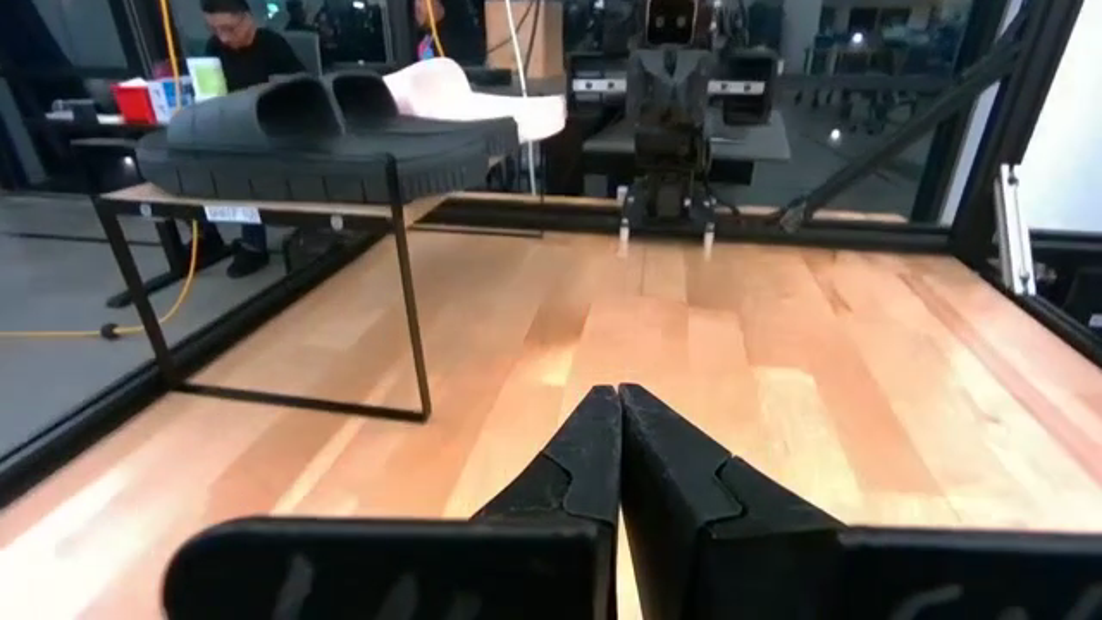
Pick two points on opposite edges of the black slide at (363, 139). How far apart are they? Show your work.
Physical span ~ 20.8 cm
Edges: (149, 134), (486, 143)
Span in the image = sqrt((486 - 149)**2 + (143 - 134)**2) = 337 px
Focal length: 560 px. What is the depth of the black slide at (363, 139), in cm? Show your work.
Depth = focal length * physical span / span in the image = 560 * 20.8 / 337 = 34.6 cm
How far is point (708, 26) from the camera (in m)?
0.502
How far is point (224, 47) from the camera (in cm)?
259.1
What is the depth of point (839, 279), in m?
0.607
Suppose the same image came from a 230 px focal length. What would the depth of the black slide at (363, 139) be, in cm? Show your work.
Depth = focal length * physical span / span in the image = 230 * 20.8 / 337 = 14.2 cm
